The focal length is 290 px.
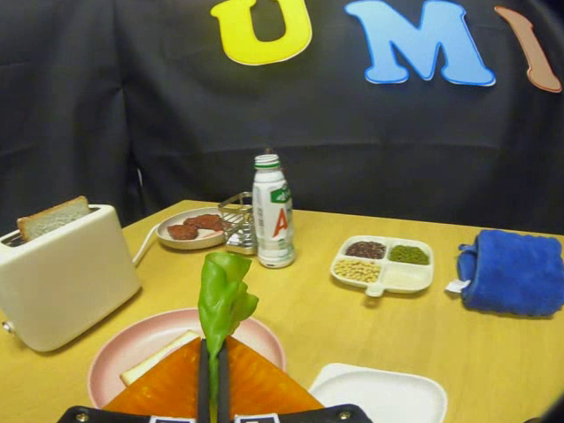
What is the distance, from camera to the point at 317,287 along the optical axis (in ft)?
1.306

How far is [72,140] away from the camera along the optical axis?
0.652 meters

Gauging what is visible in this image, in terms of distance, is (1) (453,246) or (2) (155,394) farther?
(1) (453,246)

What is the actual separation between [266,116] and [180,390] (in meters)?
0.772

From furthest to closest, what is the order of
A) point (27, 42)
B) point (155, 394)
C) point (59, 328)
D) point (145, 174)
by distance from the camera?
point (145, 174) → point (27, 42) → point (59, 328) → point (155, 394)

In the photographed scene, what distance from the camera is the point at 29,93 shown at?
0.492 m

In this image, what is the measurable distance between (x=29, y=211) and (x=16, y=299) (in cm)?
56.1

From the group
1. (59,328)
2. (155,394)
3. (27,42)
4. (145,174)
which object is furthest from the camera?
(145,174)

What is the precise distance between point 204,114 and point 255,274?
0.609m

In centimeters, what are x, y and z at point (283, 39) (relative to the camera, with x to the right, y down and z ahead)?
(3.9, -54.6, 65.6)

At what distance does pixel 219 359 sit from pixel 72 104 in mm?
912

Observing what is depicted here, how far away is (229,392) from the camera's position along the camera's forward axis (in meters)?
0.080

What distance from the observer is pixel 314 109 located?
707mm

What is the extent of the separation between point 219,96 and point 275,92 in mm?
176

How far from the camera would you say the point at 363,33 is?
586mm

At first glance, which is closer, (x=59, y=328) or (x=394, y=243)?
(x=59, y=328)

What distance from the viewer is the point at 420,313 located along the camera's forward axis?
30.6cm

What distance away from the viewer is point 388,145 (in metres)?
0.678

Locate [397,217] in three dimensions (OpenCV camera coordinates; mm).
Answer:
(319, 15, 729)

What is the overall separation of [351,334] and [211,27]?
3.115 feet

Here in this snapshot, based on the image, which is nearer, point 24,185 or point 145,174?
point 24,185

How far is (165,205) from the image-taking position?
0.964 m

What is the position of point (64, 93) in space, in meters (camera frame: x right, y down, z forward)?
(-0.623, -0.428, 0.596)
